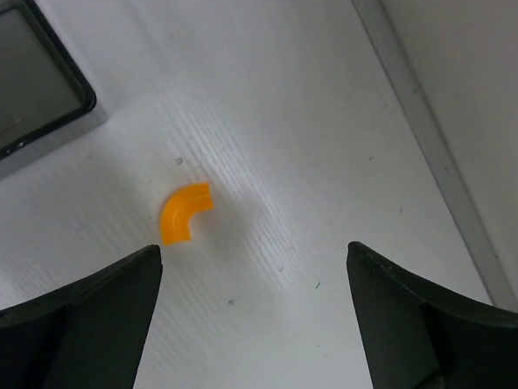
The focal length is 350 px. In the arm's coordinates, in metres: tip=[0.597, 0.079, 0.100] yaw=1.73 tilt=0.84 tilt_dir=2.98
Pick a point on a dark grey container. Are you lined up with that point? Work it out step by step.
Dark grey container: at (28, 92)
Going straight down, the gripper lands at: (221, 229)
Offset right in the image ≈ -0.098 m
Offset up in the image ≈ 0.077 m
Image right, in the arm's axes = (cos(yaw), sin(yaw)) = (cos(1.73), sin(1.73)) = (-0.159, 0.987)
Image up, in the arm's axes = (-sin(yaw), cos(yaw)) = (-0.987, -0.159)
Move = offset right × image right + offset up × image up = -0.098 × (-0.159, 0.987) + 0.077 × (-0.987, -0.159) = (-0.060, -0.109) m
New position = tip + move = (0.597, 0.079) + (-0.060, -0.109) = (0.537, -0.030) m
Length of the move = √((-0.060)² + (-0.109)²) = 0.124 m
Lined up (within 0.02 m)? 0.124 ≥ 0.02, so no
